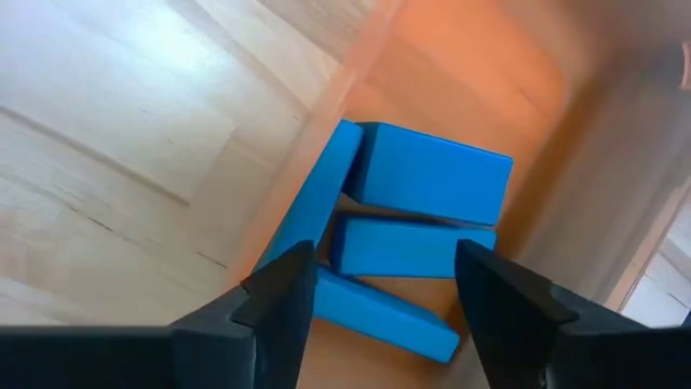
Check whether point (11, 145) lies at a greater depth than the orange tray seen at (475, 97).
No.

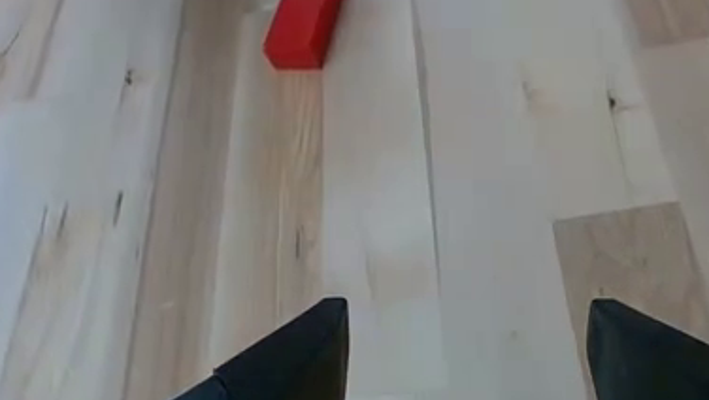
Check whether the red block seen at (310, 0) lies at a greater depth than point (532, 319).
Yes.

